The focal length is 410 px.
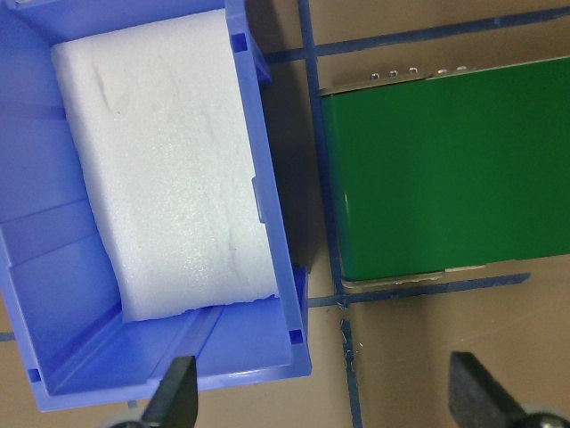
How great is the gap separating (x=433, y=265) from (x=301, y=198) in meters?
0.136

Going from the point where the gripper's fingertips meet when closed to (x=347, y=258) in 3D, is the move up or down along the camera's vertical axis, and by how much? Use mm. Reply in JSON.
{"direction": "up", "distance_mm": 23}

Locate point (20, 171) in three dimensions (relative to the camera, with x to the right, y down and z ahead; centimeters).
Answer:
(-19.8, -3.3, 30.6)

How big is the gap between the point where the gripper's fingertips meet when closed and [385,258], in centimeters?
18.4

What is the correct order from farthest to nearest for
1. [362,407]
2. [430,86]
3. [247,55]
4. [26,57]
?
[362,407] → [26,57] → [430,86] → [247,55]

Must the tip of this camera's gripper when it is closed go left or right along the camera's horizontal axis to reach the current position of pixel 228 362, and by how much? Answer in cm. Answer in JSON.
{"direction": "left", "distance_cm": 5.5}

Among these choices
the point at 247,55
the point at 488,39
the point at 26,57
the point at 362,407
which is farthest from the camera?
the point at 362,407

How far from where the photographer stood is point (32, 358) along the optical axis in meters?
0.292

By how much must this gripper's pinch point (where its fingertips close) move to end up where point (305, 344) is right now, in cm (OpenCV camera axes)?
(0.0, 3.0, 11.8)

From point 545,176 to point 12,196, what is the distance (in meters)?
0.393

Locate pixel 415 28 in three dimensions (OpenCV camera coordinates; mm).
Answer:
(114, -166, 367)

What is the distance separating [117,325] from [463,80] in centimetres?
36.3

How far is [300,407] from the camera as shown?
1.446 ft

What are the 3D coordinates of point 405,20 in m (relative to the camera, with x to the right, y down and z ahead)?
(0.105, -0.173, 0.366)

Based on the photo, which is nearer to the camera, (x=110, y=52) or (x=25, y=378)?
(x=110, y=52)

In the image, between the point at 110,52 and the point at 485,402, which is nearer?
the point at 485,402

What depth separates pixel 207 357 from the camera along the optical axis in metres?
0.311

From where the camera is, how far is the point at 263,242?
0.377m

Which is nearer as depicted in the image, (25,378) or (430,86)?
(430,86)

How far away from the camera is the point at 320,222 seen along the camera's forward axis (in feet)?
1.320

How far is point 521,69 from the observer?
0.988ft

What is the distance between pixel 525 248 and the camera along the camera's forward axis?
32.3 cm

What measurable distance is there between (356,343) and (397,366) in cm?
4.9

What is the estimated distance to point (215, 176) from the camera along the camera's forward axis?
36.8cm

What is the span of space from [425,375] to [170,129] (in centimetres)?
34.9

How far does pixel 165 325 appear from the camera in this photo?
375 mm

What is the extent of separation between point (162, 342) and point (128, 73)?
0.232 meters
